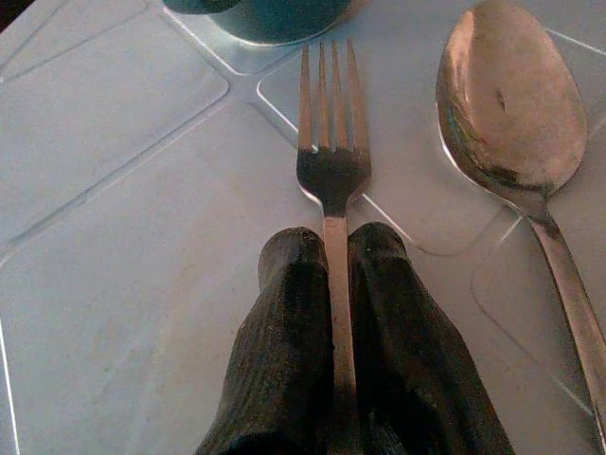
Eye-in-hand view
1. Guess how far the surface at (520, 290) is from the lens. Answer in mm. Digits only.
96
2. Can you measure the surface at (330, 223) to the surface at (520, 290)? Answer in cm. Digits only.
5.2
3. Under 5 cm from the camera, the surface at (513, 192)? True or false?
false
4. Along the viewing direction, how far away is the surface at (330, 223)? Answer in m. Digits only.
0.112
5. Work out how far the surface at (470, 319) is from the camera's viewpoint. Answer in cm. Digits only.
9.4
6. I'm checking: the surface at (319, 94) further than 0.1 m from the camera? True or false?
true
